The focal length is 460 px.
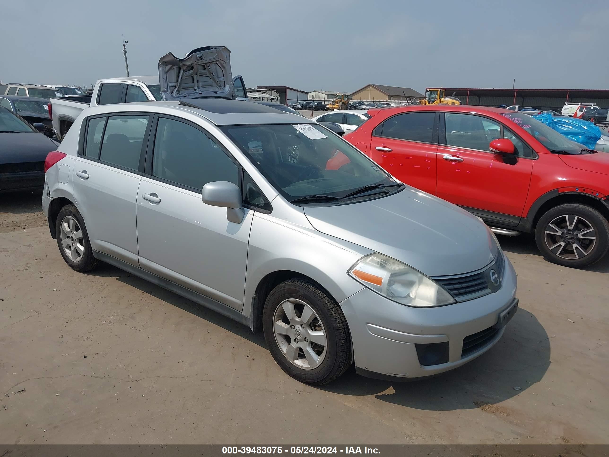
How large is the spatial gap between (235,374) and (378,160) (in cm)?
422

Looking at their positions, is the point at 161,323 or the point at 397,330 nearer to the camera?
the point at 397,330

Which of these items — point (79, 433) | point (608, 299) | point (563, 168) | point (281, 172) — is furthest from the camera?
point (563, 168)

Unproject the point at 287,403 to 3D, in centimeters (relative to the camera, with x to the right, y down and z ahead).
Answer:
(-10, 108, 287)

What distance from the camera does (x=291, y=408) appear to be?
2818 mm

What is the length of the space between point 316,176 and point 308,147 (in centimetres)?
41

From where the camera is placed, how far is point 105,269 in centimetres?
489

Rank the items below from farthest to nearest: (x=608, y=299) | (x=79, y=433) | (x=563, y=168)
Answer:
1. (x=563, y=168)
2. (x=608, y=299)
3. (x=79, y=433)

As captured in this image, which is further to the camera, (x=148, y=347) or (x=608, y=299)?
(x=608, y=299)

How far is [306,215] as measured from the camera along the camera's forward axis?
9.82 feet

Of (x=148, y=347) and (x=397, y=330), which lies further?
(x=148, y=347)

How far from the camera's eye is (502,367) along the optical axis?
332 centimetres

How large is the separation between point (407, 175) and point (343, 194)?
3.17m

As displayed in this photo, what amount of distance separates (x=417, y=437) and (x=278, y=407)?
83cm

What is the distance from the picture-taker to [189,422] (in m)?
2.69

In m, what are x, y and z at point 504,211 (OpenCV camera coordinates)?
(2.44, -0.20, 5.64)

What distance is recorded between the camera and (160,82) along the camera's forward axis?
691 centimetres

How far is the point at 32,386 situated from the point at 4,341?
0.74m

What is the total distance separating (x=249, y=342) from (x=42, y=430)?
1452 mm

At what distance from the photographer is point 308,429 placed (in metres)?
2.65

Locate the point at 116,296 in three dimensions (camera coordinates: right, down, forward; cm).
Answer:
(-175, 64, 430)

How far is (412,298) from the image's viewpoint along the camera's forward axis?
266 cm

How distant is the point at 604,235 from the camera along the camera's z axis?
198 inches
